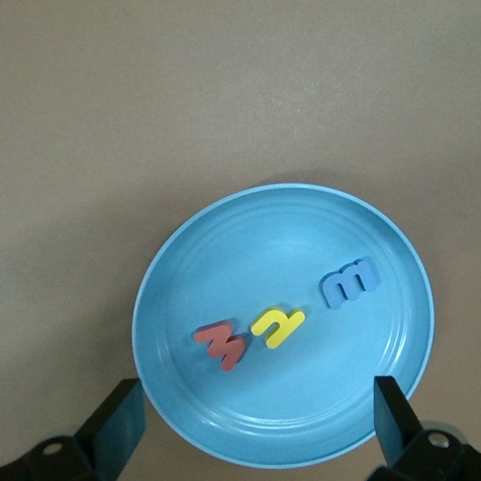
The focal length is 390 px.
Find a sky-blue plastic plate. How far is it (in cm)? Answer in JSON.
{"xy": [395, 319], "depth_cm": 27.6}
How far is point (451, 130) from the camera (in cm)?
26.5
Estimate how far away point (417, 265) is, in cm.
25.1
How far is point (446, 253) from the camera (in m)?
0.280
